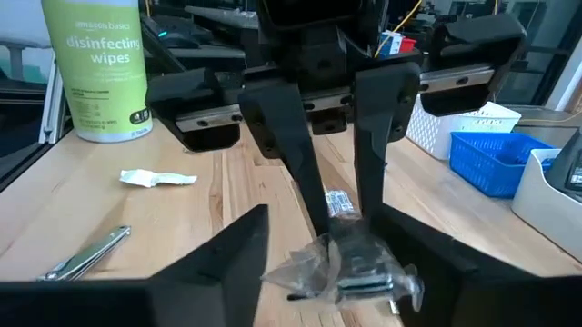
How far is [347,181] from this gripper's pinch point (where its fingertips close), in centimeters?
30.8

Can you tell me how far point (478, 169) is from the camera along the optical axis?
1.380ft

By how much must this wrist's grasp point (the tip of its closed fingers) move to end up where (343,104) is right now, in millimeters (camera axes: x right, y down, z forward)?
(15, -50, 53)

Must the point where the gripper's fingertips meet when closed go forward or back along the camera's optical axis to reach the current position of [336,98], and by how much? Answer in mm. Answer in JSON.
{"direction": "forward", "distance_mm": 48}

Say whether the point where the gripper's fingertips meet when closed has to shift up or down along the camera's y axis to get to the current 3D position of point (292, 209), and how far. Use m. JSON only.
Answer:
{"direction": "down", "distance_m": 0.035}

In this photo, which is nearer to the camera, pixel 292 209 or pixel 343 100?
pixel 343 100

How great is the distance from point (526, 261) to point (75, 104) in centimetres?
58.5

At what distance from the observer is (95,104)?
40.0 cm

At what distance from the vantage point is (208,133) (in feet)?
0.618

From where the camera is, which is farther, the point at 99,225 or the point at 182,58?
the point at 182,58

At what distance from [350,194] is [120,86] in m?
0.345

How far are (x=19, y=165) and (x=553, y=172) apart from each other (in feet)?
2.162

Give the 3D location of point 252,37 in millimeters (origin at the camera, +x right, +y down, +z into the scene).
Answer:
(-128, -362, 850)

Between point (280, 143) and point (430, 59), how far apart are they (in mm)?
90

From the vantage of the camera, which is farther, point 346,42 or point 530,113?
point 530,113

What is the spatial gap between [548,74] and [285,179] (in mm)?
5708

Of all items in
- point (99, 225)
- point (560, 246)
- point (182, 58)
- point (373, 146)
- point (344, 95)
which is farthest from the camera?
point (182, 58)

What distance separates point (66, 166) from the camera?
0.365 metres

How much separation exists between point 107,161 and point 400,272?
0.419 metres

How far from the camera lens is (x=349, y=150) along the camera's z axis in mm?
502

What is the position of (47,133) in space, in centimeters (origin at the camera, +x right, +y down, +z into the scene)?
(-35.5, -4.3, 41.6)

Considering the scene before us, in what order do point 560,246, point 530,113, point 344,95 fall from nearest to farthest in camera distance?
point 344,95, point 560,246, point 530,113

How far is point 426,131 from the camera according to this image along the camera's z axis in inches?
20.68

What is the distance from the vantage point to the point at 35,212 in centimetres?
28.9

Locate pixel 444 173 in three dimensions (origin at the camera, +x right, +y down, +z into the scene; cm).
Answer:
(23.5, 1.6, 46.8)

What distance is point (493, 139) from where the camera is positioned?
48.9 centimetres

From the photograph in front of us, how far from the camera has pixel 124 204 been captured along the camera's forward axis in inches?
12.34
